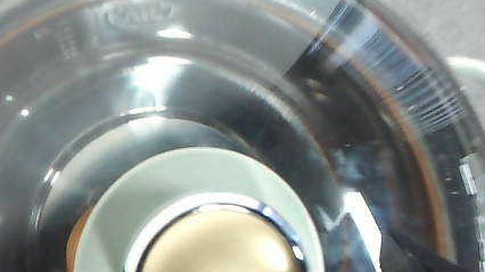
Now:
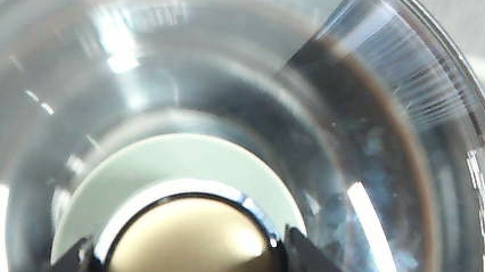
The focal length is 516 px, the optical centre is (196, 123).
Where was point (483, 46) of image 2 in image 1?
[464, 51]
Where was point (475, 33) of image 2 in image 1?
[456, 39]
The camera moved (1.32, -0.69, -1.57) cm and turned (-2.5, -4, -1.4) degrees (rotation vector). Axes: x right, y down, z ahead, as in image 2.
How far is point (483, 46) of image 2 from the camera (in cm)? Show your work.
Same point in image 1: (464, 51)
Lens distortion: small
Without the rotation = (464, 51) rotated by (2.5, 4, 1.4) degrees = (516, 32)
Parallax in x = 516 - 483 = 33 px
Pixels from centre = 516 - 196 = 320 px
Depth = (focal length * move right - pixels from centre * move ahead) / parallax = (516 * 1.32 - 320 * (-1.57)) / 33 = (681.12 - (-502.4)) / 33 = 1183.52 / 33 = 35.9 cm
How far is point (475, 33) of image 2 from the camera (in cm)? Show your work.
Same point in image 1: (456, 39)
Lens distortion: small
Without the rotation = (456, 39) rotated by (2.5, 4, 1.4) degrees = (508, 19)
Parallax in x = 508 - 475 = 33 px
Pixels from centre = 508 - 196 = 312 px
Depth = (focal length * move right - pixels from centre * move ahead) / parallax = (516 * 1.32 - 312 * (-1.57)) / 33 = (681.12 - (-489.84)) / 33 = 1170.96 / 33 = 35.5 cm
